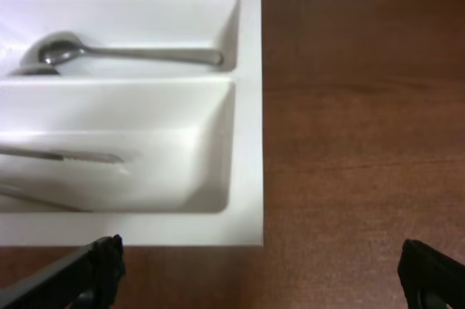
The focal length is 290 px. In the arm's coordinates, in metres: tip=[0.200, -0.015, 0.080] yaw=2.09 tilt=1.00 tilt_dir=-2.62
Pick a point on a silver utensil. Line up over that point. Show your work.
Silver utensil: pixel (58, 154)
Where the gripper would land: (259, 289)
Error right in the picture: about -0.158 m
Error up in the picture: about 0.094 m
Picture right, in the arm's axes = (cos(yaw), sin(yaw)) = (cos(2.09), sin(2.09)) = (-0.496, 0.868)
Picture up, in the arm's axes = (-sin(yaw), cos(yaw)) = (-0.868, -0.496)
Move = error right * picture right + error up * picture up = -0.158 * (-0.496, 0.868) + 0.094 * (-0.868, -0.496) = (-0.003, -0.184) m
Goal = tip + move = (0.200, -0.015) + (-0.003, -0.184) = (0.197, -0.199) m
Distance to move = sqrt((-0.003)^2 + (-0.184)^2) = 0.184 m
Lined up to begin with (within 0.02 m)? 0.184 >= 0.02, so no
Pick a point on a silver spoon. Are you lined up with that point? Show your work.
Silver spoon: pixel (59, 48)
Where the gripper would land: (259, 289)
Error right in the picture: about -0.186 m
Error up in the picture: about 0.197 m
Picture right, in the arm's axes = (cos(yaw), sin(yaw)) = (cos(2.09), sin(2.09)) = (-0.496, 0.868)
Picture up, in the arm's axes = (-sin(yaw), cos(yaw)) = (-0.868, -0.496)
Move = error right * picture right + error up * picture up = -0.186 * (-0.496, 0.868) + 0.197 * (-0.868, -0.496) = (-0.079, -0.259) m
Goal = tip + move = (0.200, -0.015) + (-0.079, -0.259) = (0.121, -0.274) m
Distance to move = sqrt((-0.079)^2 + (-0.259)^2) = 0.271 m
Lined up (within 0.02 m)? 0.271 >= 0.02, so no
